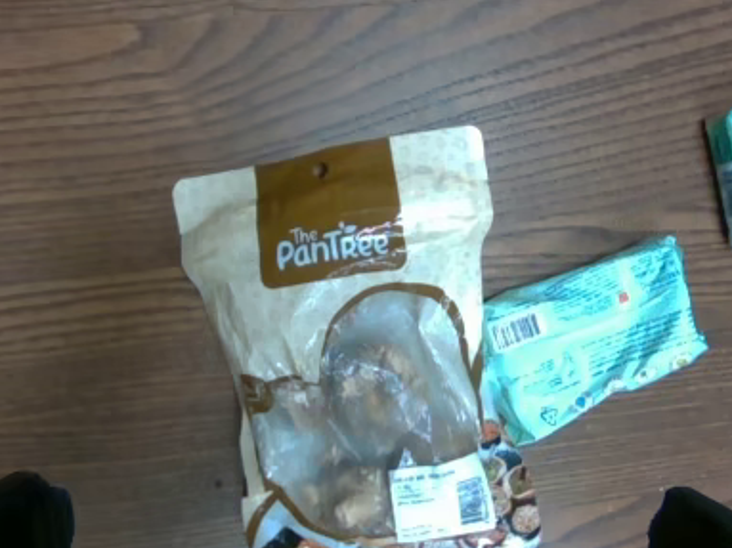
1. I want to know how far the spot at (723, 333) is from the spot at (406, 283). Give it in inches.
7.7 inches.
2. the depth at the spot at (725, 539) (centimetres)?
7.7 centimetres.
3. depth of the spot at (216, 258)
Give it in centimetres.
30.0 centimetres.
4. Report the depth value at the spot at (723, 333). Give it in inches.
14.0 inches.
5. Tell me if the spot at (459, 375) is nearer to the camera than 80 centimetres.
Yes.
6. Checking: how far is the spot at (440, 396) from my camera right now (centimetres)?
30.8 centimetres.
